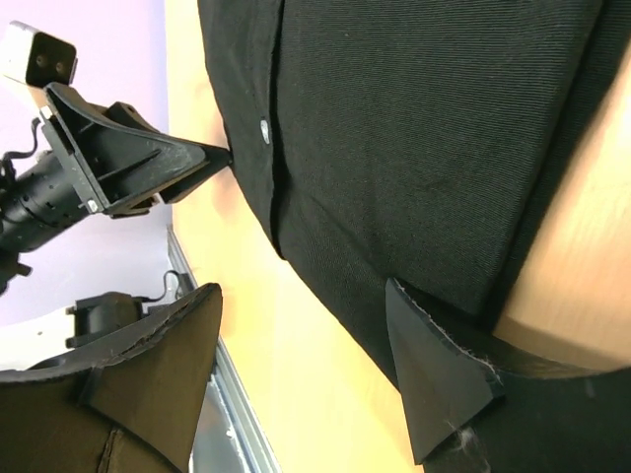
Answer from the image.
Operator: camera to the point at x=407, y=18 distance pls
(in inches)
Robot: The camera is 4.5 inches from the point at x=407, y=18.
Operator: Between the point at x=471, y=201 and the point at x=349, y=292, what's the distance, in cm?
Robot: 7.5 centimetres
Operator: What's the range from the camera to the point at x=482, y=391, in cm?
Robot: The camera is 6.3 centimetres from the point at x=482, y=391.
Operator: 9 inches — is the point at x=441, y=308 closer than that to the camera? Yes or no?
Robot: Yes.
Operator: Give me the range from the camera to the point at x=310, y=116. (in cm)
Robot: The point at x=310, y=116 sits about 17.5 centimetres away.
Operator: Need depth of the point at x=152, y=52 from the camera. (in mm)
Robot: The camera is 661 millimetres from the point at x=152, y=52.
